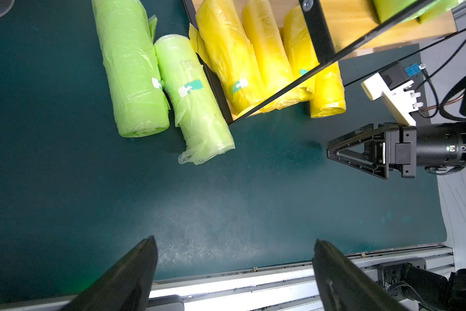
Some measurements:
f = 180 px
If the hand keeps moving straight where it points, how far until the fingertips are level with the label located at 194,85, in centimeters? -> 14.5
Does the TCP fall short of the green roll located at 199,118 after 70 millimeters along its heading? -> Yes.
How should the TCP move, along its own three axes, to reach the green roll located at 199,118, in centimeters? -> left by 4.1, then up by 2.9, then forward by 12.9
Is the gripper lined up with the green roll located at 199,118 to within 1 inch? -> No.
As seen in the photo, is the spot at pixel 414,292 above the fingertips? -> No.
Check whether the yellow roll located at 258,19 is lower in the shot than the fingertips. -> No.
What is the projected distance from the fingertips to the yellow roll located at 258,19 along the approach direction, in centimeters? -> 23.0
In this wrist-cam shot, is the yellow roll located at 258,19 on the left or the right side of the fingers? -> right
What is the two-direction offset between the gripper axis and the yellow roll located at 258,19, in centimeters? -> right by 3.1, then up by 12.9
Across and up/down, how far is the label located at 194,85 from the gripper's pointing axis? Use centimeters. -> left by 4.7, then up by 5.9
